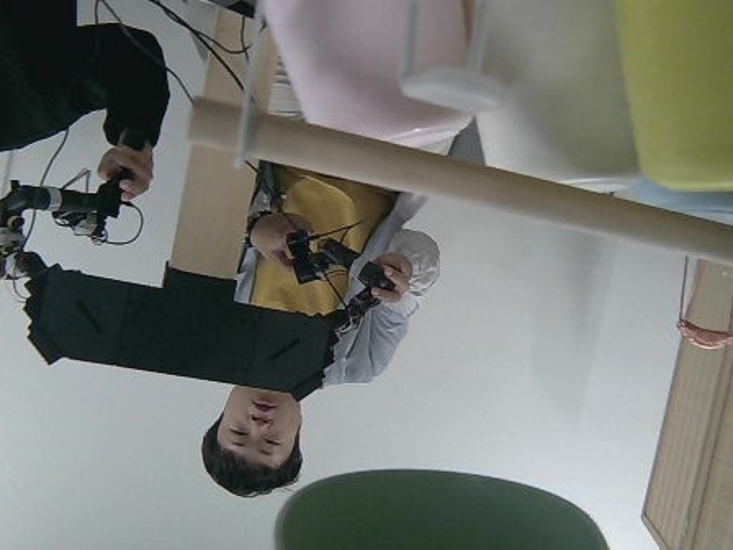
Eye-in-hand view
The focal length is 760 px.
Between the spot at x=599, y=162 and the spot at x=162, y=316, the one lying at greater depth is the spot at x=162, y=316.
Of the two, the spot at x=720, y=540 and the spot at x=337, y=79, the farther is the spot at x=720, y=540.
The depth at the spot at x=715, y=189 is 7.1 inches.
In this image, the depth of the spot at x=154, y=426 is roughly 96.5 inches.
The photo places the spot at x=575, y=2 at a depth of 9.5 inches.
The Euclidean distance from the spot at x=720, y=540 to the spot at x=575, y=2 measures 84.9 inches.
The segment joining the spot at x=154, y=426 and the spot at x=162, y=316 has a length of 58.2 inches.
